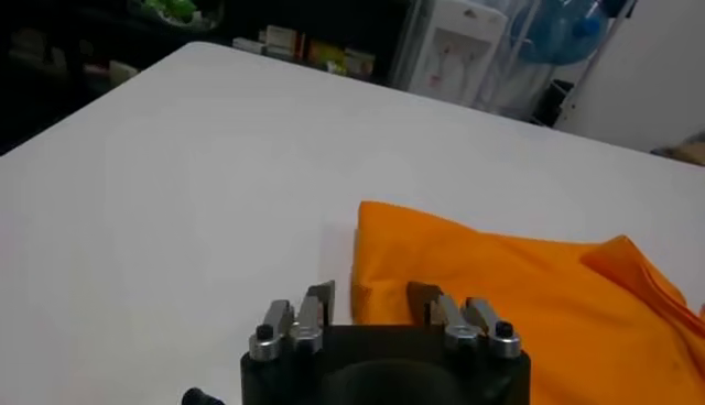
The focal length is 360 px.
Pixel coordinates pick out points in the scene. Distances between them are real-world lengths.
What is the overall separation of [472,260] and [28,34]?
7.574 feet

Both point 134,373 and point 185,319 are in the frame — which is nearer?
point 134,373

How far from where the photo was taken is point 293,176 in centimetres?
33.2

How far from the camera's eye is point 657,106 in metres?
1.896

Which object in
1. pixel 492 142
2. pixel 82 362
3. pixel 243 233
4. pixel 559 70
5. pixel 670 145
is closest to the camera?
pixel 82 362

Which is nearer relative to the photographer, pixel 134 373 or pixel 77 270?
pixel 134 373

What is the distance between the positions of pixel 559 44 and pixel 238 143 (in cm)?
146.8

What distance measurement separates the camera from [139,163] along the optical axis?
29.4cm

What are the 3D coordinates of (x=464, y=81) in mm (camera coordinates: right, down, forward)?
(467, -530, 1517)

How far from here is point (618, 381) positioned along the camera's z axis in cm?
22.2

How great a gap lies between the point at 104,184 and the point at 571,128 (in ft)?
7.368

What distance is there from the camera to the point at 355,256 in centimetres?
26.7

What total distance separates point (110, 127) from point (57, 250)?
155 mm

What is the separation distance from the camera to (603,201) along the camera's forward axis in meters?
0.446

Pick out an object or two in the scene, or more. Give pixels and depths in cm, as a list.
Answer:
- shirt (518, 286): 26.6 cm

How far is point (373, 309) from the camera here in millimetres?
244

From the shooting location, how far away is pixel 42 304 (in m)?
0.186

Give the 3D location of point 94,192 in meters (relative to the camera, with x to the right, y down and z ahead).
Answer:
(-0.185, -0.012, 0.258)
